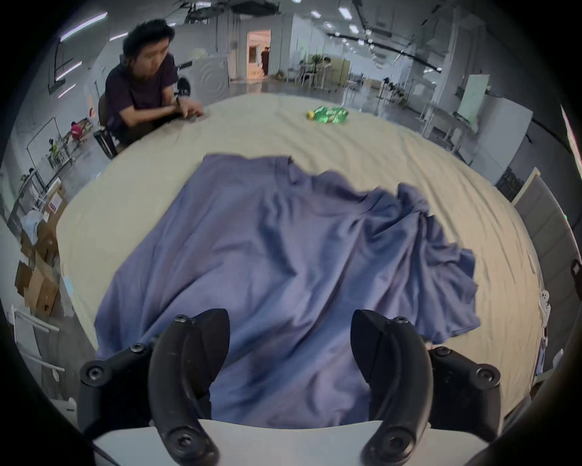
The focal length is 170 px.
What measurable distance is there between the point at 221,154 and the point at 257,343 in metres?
0.298

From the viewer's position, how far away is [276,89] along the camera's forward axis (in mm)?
3506

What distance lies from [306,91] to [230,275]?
4.933 metres

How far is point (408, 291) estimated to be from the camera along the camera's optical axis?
0.166 m

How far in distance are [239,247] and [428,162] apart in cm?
62.6

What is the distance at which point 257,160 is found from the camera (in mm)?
278

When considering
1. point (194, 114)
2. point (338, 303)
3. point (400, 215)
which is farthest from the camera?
point (194, 114)

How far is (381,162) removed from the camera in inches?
14.00

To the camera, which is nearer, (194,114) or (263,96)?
(194,114)

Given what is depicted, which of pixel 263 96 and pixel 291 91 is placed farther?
pixel 291 91

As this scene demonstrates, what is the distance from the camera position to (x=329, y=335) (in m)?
0.135

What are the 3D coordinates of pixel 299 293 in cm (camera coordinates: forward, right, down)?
(16.0, 0.7, 5.7)

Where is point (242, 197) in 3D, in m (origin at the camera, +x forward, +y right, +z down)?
(0.223, -0.065, -0.049)

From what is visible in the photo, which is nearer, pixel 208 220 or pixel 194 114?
pixel 208 220

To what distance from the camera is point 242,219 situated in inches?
8.22

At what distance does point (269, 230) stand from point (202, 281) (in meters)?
0.095

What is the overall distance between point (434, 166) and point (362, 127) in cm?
28.9

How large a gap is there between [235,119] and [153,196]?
0.379m

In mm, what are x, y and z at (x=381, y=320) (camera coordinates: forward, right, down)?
(80, 50, 48)

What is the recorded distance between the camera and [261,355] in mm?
126

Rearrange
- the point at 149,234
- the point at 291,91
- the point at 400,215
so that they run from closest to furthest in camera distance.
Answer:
the point at 149,234 < the point at 400,215 < the point at 291,91

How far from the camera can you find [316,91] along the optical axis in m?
3.562

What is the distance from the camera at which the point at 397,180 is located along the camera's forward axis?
0.319 metres
